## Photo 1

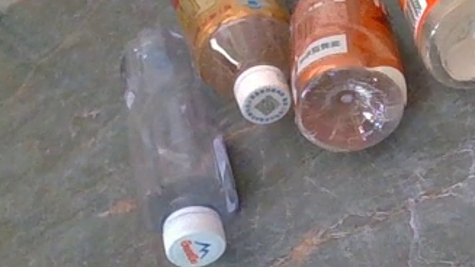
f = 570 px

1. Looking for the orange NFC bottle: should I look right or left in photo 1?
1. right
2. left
1.
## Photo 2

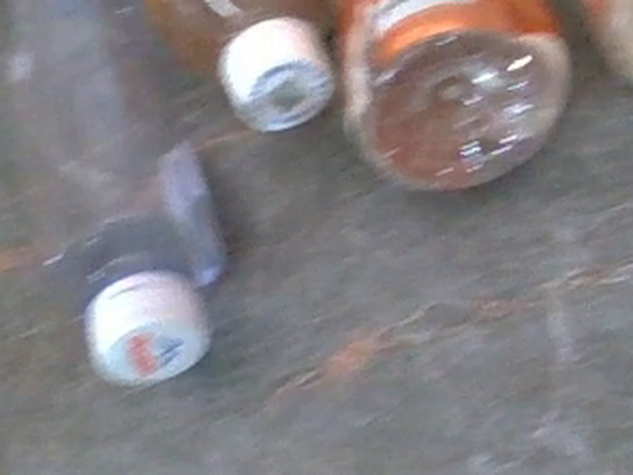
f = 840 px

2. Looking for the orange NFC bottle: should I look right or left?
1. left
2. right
2.
